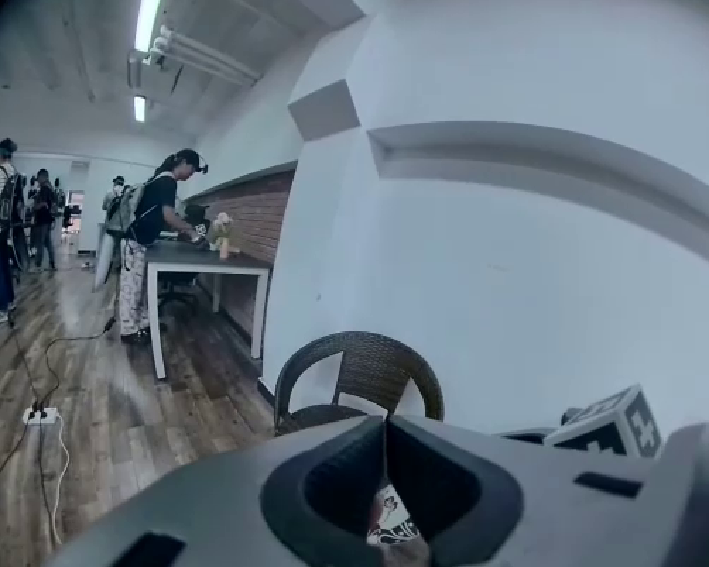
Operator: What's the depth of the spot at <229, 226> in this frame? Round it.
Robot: 1.43 m from the camera.
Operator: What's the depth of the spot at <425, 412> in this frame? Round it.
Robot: 0.60 m from the camera.
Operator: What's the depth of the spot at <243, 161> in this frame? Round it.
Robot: 1.81 m from the camera.
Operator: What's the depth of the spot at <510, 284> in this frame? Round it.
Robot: 0.59 m from the camera.
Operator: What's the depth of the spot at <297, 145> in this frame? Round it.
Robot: 1.24 m from the camera.
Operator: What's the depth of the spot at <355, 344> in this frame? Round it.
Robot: 0.83 m from the camera.
